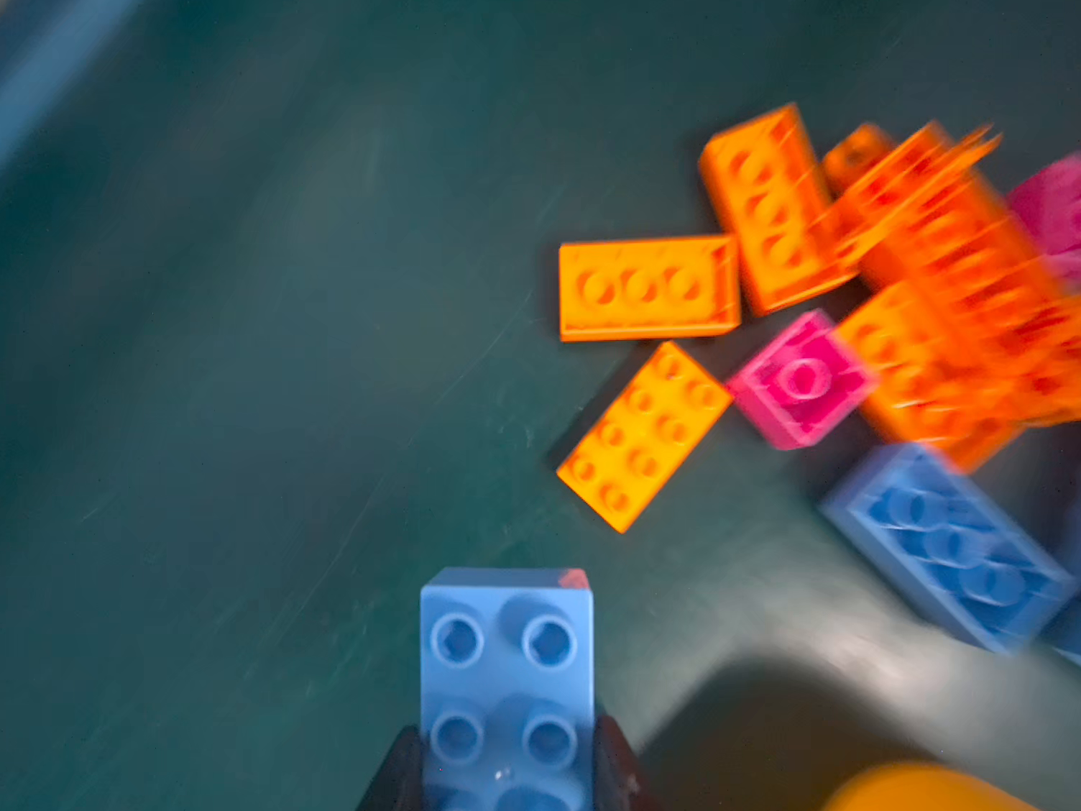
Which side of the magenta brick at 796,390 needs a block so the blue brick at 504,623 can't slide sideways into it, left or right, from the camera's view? left
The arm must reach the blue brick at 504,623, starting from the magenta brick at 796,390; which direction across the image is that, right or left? left
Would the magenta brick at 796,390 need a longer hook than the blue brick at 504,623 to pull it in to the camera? yes
